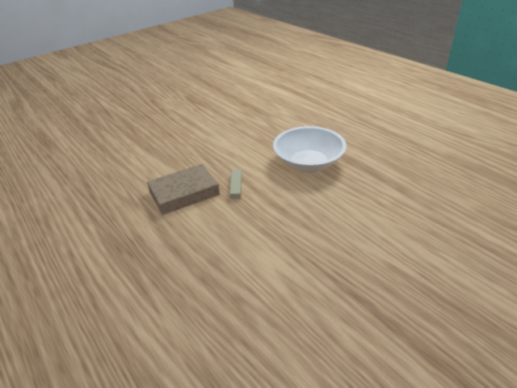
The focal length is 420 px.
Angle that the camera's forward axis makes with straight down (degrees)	52 deg
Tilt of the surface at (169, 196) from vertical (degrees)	88 deg
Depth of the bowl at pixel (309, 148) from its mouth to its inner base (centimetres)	2.5cm
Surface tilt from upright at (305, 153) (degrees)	88 deg
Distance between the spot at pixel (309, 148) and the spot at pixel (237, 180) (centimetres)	12.6cm
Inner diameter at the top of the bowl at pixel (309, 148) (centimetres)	8.8cm
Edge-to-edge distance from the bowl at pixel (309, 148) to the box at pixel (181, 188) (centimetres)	8.8cm
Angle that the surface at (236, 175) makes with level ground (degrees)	1 deg
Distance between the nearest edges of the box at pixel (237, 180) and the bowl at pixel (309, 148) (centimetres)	5.0cm
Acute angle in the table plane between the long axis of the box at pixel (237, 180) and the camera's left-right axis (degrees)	89 deg
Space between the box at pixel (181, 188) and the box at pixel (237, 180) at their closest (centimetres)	1.3cm
